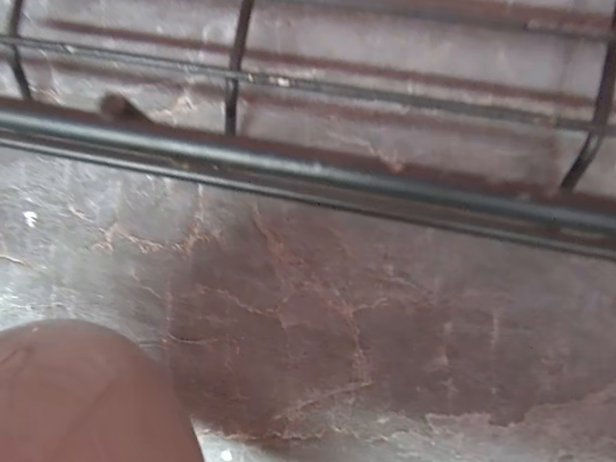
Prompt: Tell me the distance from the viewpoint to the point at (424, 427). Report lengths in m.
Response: ~0.19 m

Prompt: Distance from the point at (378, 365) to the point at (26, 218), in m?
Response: ~0.14 m

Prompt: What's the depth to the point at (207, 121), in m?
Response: ~0.21 m

